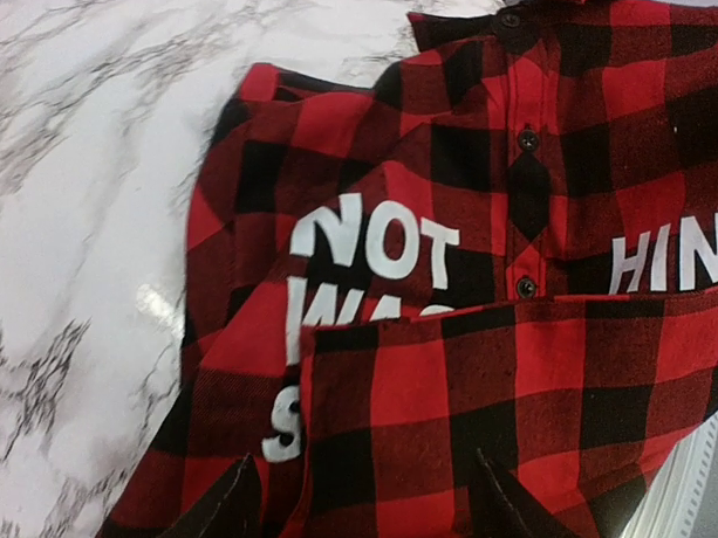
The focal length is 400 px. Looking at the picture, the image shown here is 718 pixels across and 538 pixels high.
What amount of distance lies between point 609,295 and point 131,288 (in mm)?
244

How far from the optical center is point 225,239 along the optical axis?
178 millimetres

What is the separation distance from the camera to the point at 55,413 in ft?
0.48

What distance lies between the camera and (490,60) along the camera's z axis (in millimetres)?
208

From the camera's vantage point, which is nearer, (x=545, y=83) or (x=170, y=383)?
(x=170, y=383)

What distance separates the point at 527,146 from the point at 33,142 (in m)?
0.30

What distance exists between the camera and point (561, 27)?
0.19m

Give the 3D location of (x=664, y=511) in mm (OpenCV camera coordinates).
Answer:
(265, 210, 225)

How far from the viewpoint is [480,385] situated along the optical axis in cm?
18.6

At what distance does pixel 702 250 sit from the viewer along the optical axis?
0.15m

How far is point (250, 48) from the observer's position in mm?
246

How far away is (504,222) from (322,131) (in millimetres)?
118

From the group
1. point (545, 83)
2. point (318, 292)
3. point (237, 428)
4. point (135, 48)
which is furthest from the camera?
point (135, 48)

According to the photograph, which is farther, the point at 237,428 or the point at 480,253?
the point at 480,253

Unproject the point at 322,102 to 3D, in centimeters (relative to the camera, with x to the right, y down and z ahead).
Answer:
(-1.9, -8.7, 19.2)

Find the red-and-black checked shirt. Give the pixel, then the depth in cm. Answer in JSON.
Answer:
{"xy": [471, 372], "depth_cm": 18.7}

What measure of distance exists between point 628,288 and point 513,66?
142mm

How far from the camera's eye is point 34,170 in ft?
0.59
